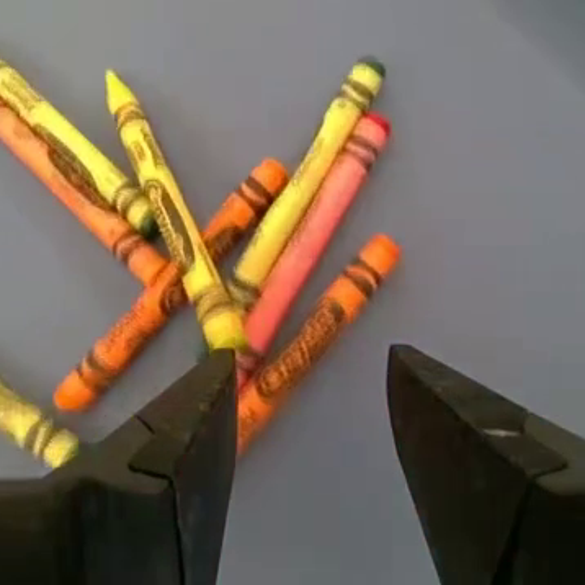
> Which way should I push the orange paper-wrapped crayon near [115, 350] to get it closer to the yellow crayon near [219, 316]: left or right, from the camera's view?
right
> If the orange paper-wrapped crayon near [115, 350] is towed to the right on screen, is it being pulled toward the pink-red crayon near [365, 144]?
yes
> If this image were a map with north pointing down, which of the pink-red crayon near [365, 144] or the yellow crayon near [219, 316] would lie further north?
the yellow crayon
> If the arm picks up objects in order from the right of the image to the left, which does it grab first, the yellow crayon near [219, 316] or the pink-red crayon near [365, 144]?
the pink-red crayon
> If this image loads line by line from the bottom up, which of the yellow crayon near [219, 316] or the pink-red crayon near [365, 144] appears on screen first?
the yellow crayon
